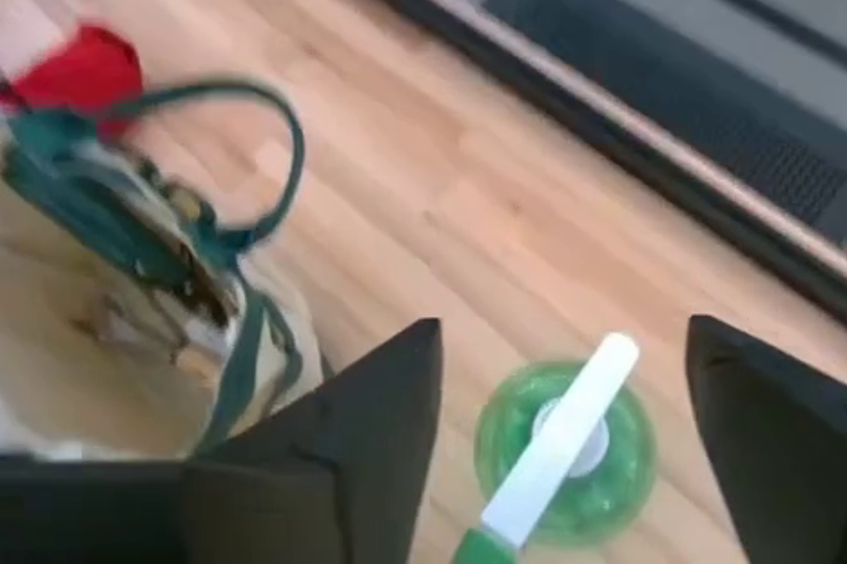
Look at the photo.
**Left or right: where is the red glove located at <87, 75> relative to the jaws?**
left

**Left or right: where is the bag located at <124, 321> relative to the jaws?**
left

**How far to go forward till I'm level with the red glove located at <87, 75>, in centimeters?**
30 cm

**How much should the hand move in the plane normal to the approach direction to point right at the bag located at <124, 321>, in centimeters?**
25 cm to the left; 11 cm down

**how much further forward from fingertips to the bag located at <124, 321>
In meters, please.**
0.22 m

